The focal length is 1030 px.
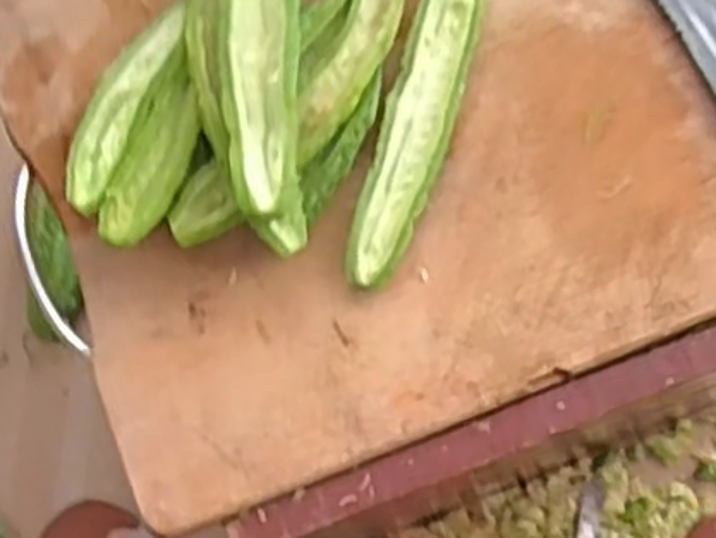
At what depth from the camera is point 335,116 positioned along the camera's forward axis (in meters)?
0.491

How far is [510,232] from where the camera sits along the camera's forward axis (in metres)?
0.499

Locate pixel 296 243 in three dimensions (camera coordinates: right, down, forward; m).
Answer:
(-0.027, -0.011, 0.461)

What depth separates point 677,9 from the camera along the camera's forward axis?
523 mm

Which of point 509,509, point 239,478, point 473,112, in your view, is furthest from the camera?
point 509,509

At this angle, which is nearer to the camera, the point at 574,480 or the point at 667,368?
the point at 667,368

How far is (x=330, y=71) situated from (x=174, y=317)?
0.139 metres

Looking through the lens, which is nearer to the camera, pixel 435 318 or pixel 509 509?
pixel 435 318

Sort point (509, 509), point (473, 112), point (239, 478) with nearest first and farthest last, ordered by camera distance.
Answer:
point (239, 478), point (473, 112), point (509, 509)

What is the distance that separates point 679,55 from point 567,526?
31.2cm

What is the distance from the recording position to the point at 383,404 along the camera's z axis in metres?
0.476

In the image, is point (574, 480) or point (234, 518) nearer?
point (234, 518)

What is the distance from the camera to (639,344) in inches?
18.91

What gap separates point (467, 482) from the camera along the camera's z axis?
66.0 cm

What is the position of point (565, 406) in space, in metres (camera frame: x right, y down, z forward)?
(0.098, 0.065, 0.479)

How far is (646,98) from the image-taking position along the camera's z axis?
51.7 cm

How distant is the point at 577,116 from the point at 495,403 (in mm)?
152

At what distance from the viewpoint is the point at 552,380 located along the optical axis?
0.478m

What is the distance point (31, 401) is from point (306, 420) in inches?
12.68

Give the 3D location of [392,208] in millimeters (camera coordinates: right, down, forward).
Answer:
(17, -28, 495)

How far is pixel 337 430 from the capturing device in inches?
18.66

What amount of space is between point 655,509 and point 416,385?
0.276 m

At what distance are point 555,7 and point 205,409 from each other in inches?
10.59
